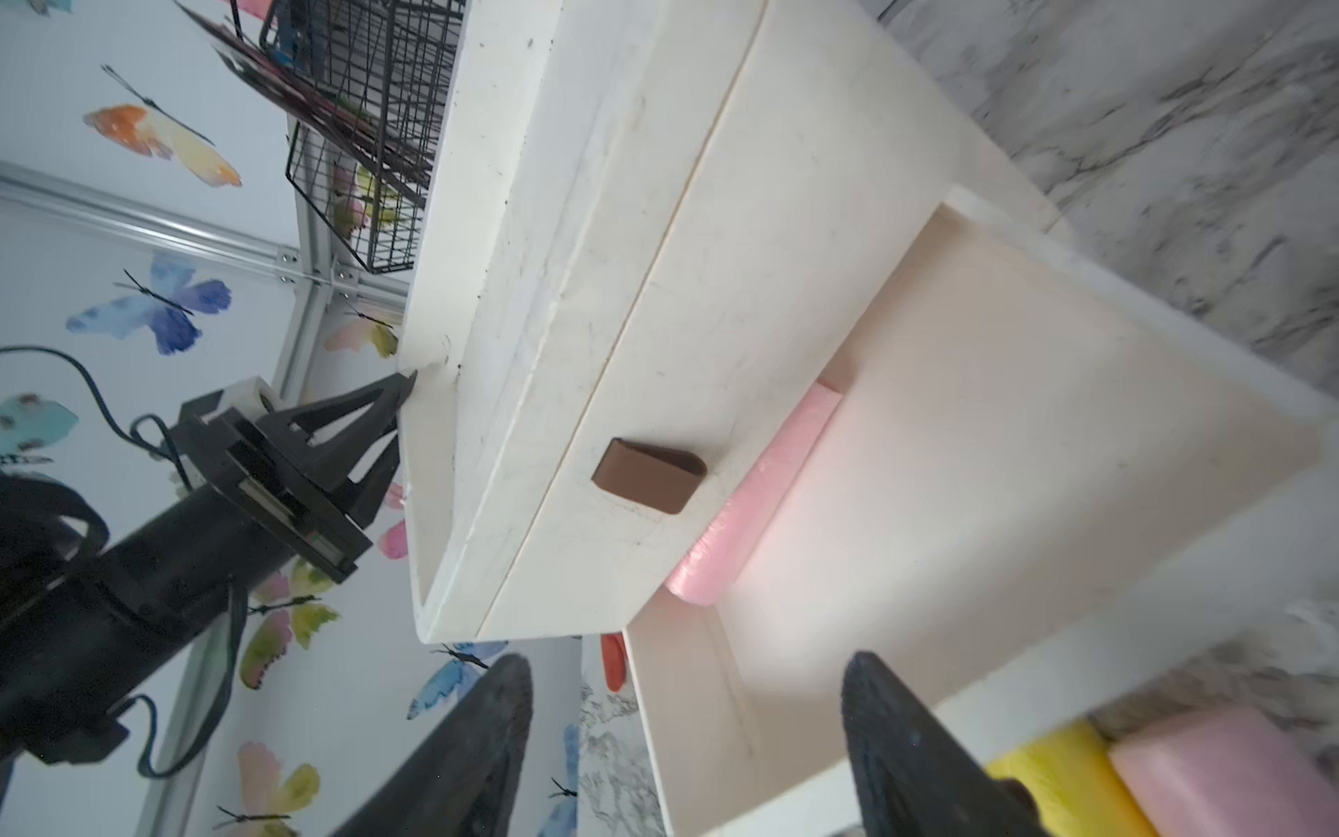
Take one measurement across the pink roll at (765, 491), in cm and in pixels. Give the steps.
True span ≈ 13.1 cm
Edge pixels: (685, 601), (839, 393)
Span in the image = sqrt((839 - 685)^2 + (601 - 393)^2) = 259 px
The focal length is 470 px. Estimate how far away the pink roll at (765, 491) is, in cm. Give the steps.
Depth = focal length * true span / span in the image = 470 * 13.1 / 259 = 23.8 cm
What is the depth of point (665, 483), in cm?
17.3
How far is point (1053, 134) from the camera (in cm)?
25.7
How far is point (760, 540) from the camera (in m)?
0.27
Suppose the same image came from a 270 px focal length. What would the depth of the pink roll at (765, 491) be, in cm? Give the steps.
Depth = focal length * true span / span in the image = 270 * 13.1 / 259 = 13.7 cm
